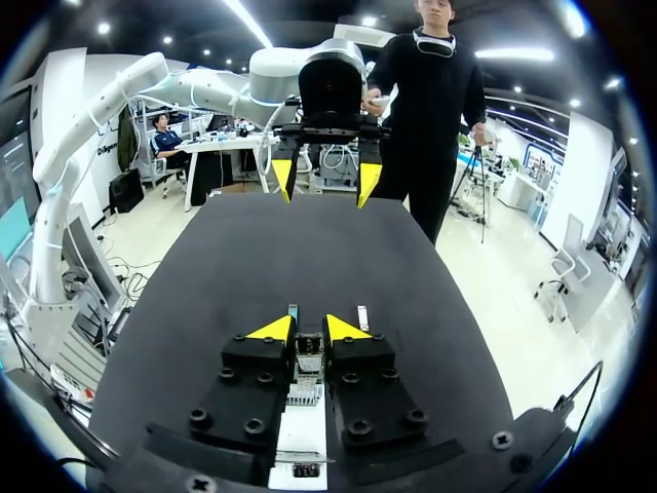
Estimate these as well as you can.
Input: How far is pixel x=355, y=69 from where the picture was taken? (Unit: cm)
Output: 16.6
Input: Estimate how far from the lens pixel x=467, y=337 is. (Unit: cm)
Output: 28.7
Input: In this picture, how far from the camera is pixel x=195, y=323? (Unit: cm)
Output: 30.8
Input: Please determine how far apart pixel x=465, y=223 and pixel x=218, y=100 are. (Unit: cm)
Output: 284.9
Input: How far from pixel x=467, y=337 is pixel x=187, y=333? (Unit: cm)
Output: 48.1
